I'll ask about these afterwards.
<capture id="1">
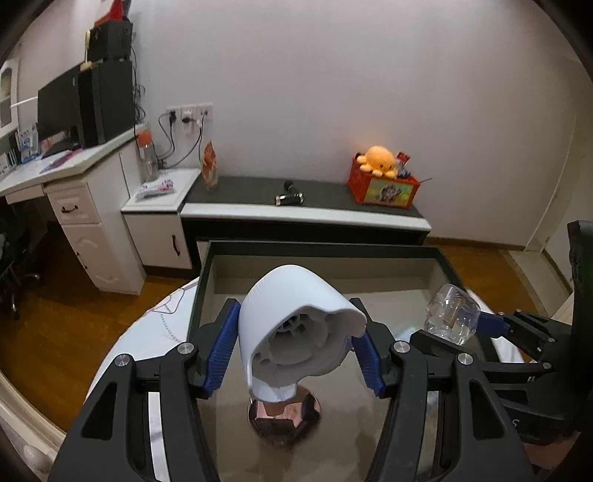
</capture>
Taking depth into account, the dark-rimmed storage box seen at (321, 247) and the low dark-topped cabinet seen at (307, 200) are 81.7 centimetres apart.
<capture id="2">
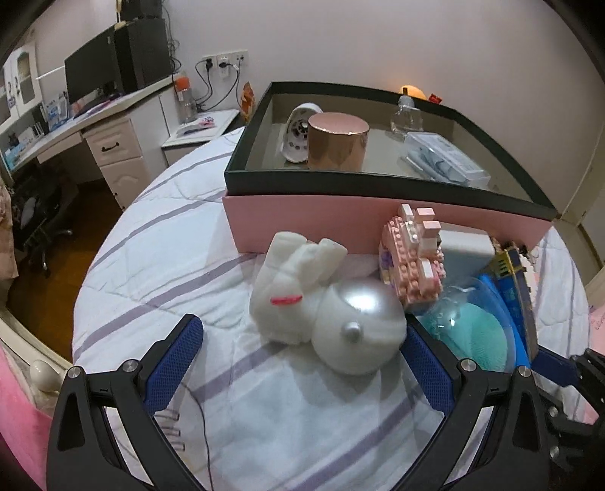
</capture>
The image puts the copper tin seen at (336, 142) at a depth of 14.4 centimetres.
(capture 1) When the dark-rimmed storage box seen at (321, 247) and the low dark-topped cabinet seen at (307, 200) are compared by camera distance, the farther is the low dark-topped cabinet.
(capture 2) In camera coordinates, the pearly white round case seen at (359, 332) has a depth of 8.3 centimetres.
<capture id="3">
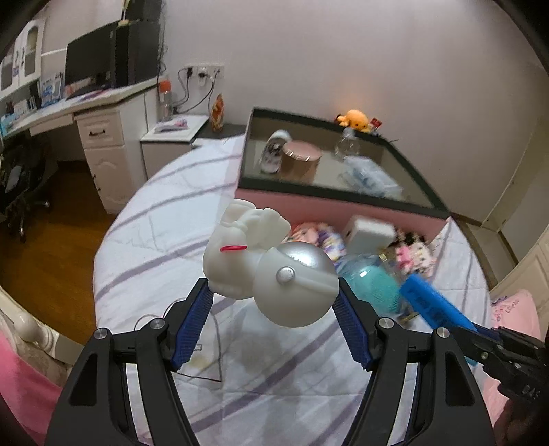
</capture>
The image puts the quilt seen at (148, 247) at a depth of 17.0 centimetres.
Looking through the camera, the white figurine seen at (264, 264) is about 9.3 centimetres away.
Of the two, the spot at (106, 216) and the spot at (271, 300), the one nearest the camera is the spot at (271, 300).
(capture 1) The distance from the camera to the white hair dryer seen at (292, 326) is 11.0 centimetres.
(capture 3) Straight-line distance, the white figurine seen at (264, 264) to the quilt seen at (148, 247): 13.3 centimetres.
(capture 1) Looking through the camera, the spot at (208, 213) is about 87.5 centimetres away.
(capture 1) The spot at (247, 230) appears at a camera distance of 93.7 centimetres.
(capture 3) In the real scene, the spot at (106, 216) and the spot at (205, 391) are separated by 137.7 centimetres, point to point.
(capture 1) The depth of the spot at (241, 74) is 81.9 centimetres.
